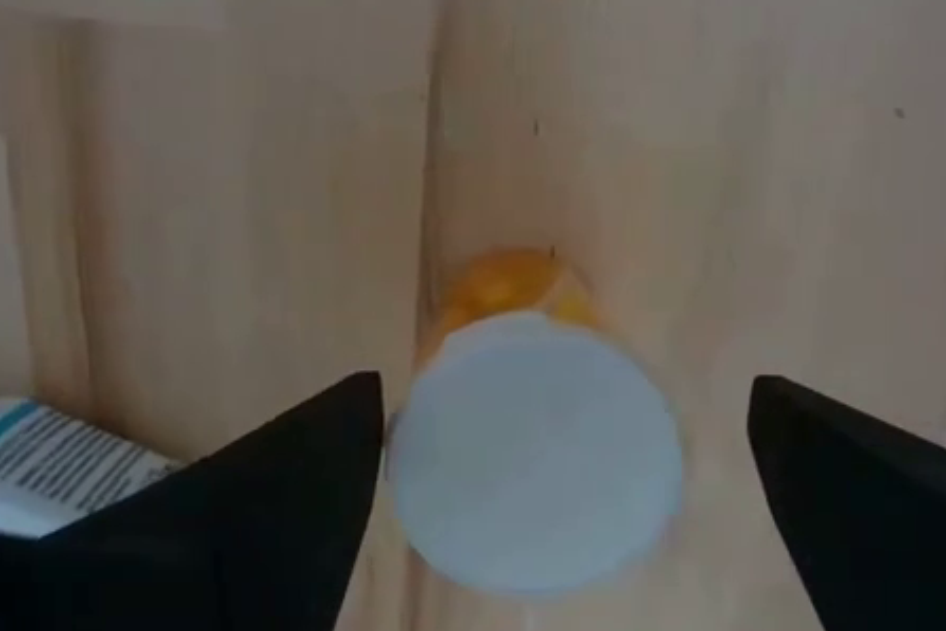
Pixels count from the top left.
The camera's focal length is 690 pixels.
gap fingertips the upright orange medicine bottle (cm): 1.4
